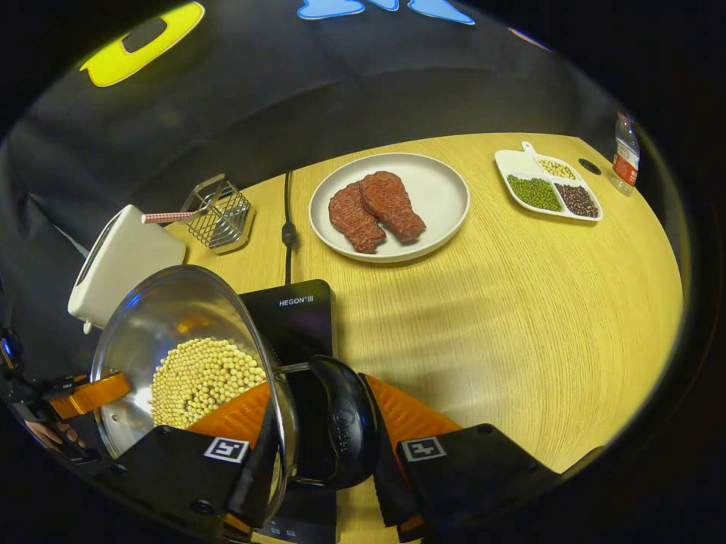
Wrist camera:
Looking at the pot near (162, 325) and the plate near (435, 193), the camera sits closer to the pot.
